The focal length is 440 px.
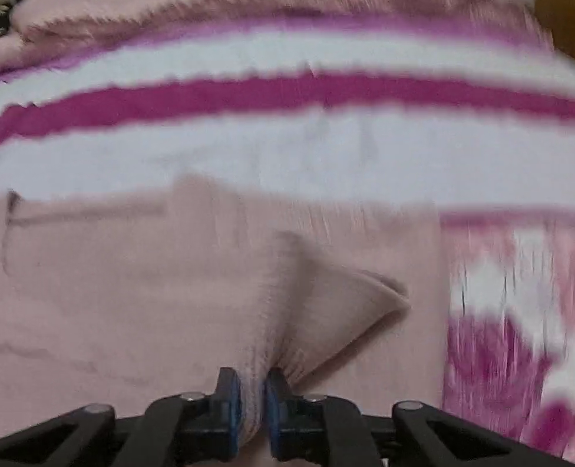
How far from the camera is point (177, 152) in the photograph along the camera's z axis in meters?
0.384

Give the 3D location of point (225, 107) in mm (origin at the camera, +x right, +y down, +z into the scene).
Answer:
(-67, -144, 479)

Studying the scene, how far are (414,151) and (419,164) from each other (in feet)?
0.077

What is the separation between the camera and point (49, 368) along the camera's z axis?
0.188 meters

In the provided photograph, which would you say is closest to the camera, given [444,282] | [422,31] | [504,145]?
[444,282]

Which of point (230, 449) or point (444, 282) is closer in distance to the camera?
point (230, 449)

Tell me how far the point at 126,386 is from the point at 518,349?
0.198m

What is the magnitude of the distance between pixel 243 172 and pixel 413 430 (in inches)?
11.27

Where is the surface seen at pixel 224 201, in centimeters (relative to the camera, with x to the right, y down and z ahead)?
(-4.3, -2.3, 30.0)

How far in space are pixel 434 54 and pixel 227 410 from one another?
0.776 m

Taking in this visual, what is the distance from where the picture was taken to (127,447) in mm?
67

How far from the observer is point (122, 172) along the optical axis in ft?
1.180

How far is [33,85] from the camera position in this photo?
2.331 feet

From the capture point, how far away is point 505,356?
198 mm

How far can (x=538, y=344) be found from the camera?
203mm

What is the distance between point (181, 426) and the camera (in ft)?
0.267

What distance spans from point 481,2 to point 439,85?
26.35 inches

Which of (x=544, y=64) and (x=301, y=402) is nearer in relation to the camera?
(x=301, y=402)

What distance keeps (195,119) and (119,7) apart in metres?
0.717

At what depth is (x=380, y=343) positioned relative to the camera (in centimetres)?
18.5

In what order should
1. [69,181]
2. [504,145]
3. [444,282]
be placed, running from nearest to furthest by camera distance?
1. [444,282]
2. [69,181]
3. [504,145]

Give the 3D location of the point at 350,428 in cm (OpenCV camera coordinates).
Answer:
(1.3, 3.8, 8.0)

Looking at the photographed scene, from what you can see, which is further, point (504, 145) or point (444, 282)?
point (504, 145)
